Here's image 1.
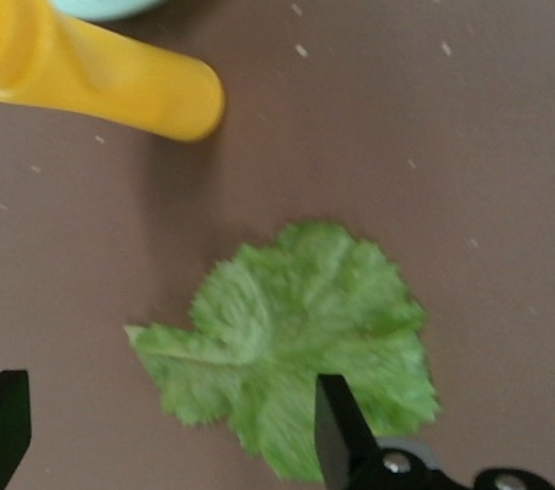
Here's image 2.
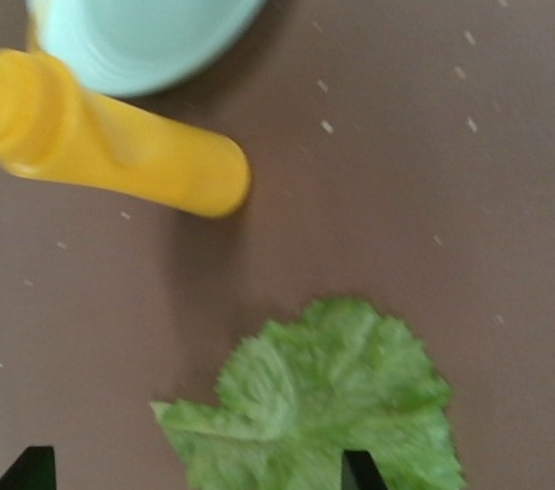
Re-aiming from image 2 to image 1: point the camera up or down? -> Down
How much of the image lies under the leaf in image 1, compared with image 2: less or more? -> More
